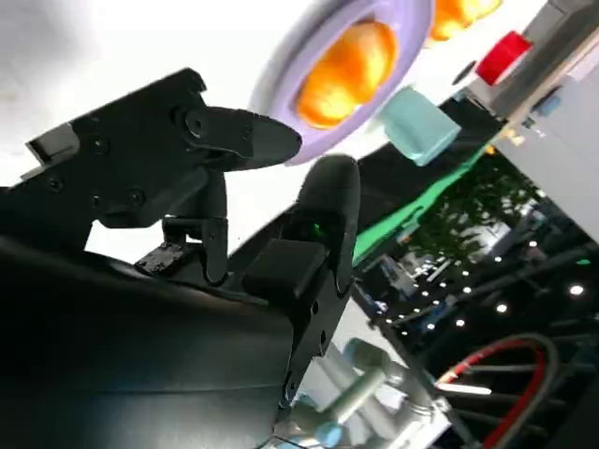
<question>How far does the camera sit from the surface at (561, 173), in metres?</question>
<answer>The distance between the lens and the surface at (561, 173) is 2.337 metres.</answer>
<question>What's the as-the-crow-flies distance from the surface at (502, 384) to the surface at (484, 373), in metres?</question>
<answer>distance from the surface at (502, 384) to the surface at (484, 373) is roughly 0.245 metres</answer>
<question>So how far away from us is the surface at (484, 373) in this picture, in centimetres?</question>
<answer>Relative to the camera, the surface at (484, 373) sits at a depth of 476.1 centimetres.</answer>
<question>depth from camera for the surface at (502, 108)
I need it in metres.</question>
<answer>The camera is separated from the surface at (502, 108) by 1.873 metres.</answer>
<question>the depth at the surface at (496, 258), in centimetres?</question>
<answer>The surface at (496, 258) lies at roughly 455.5 centimetres from the camera.</answer>
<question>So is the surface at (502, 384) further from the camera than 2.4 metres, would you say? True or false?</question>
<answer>true</answer>
